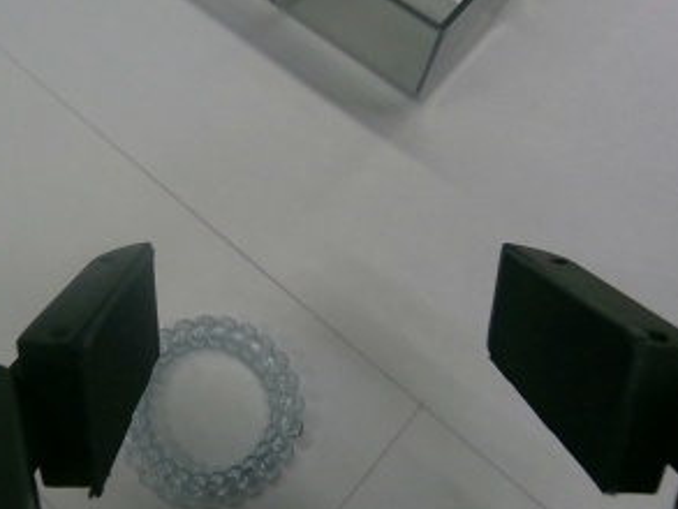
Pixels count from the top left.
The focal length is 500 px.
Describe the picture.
Two black gripper jaws are over a pale surface with thin lines, with a clear bluish coiled ring near the left jaw and part of a clear-sided container at the top.
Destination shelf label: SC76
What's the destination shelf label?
SC76
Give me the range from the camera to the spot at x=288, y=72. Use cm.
17.8
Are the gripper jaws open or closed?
Open, with a wide gap
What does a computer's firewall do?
It filters network traffic to block unwanted connections.
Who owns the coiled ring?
The photo can't show that
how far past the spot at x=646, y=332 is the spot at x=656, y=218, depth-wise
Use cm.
10.1
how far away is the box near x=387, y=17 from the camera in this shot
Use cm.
14.3
